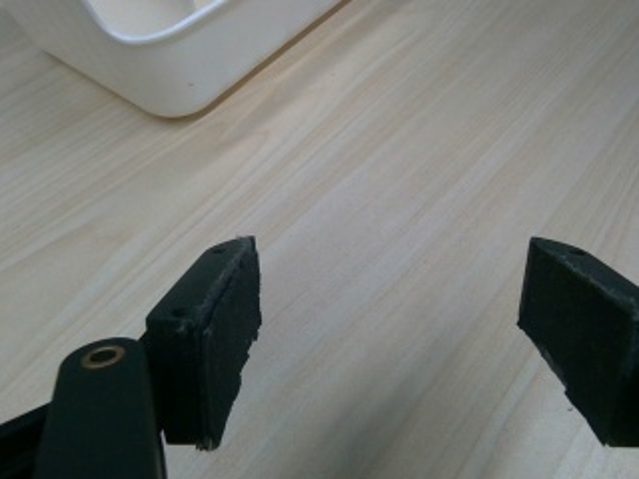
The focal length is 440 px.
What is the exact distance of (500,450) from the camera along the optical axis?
13.3cm

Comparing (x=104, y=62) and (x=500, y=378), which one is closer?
(x=500, y=378)

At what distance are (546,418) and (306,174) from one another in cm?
13.5

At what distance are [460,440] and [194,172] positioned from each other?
0.516 feet

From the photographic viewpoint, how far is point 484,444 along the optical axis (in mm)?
134

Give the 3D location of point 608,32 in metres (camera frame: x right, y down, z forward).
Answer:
(0.167, -0.120, 0.237)

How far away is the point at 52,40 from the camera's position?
0.23m

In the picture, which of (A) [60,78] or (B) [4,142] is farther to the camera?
(A) [60,78]

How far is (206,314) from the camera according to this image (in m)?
0.07

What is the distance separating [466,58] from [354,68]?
62 millimetres

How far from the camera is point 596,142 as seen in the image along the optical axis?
19.5 cm

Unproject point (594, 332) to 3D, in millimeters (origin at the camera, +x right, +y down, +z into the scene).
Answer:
(49, 17, 74)

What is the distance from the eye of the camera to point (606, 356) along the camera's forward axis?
0.07 metres

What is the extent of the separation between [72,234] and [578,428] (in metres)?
0.21

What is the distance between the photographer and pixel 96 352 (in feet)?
0.24

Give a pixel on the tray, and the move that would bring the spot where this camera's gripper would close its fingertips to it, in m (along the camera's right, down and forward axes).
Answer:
[160,60], offset (-0.085, -0.082, 0.074)

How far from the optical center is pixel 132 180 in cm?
20.7

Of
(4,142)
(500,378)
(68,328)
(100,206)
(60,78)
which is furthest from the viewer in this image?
(60,78)
